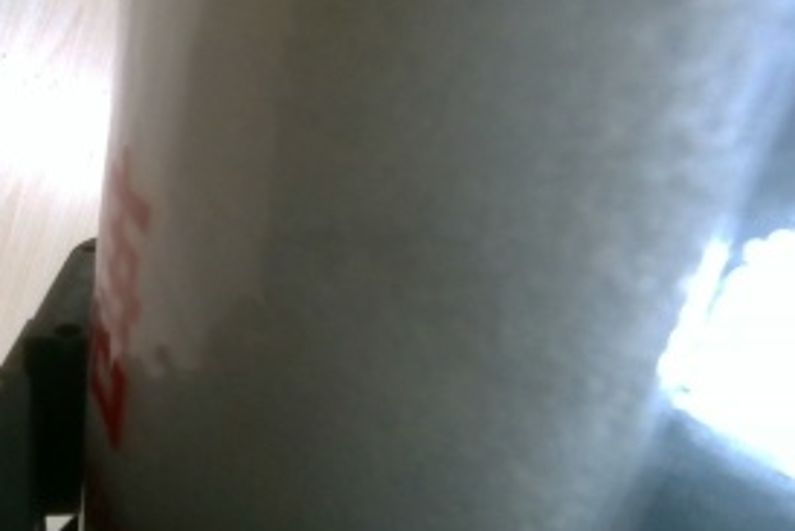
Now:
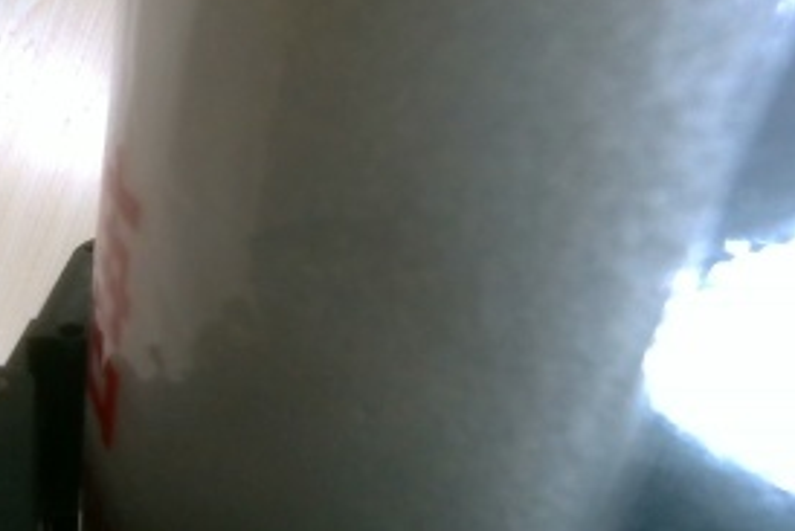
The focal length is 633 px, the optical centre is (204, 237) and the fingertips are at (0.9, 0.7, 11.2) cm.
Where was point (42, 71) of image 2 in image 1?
[66, 108]
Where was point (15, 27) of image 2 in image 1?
[40, 70]
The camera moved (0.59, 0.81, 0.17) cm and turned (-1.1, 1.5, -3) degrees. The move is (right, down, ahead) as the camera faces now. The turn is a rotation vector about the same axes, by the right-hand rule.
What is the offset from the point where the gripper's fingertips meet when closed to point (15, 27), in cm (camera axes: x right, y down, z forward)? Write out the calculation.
In image 1: (40, 70)
Lens distortion: small
Corrected for the turn = (40, 70) rotated by (1.1, -1.5, 3) degrees = (31, 47)
Shift in y = 47 - 27 = 20 px
Pixels from centre = 47 - 237 = -190 px
Depth = (focal length * move down - pixels from centre * move ahead) / shift = (633 * 0.81 - (-190) * 0.17) / 20 = (512.73 - (-32.3)) / 20 = 545.03 / 20 = 27.3 cm
Right of the camera = (x - centre x) * depth / focal length = (15 - 204) * 27.3 / 633 = -8.2 cm
Down from the camera = (y - centre y) * depth / focal length = (27 - 237) * 27.3 / 633 = -9.1 cm
From the fingertips = (right, down, depth) - fingertips = (-8.2, -9.1, 27.3) - (0.9, 0.7, 11.2) = (-9.1, -9.8, 16.1) cm
Between the fingers? no
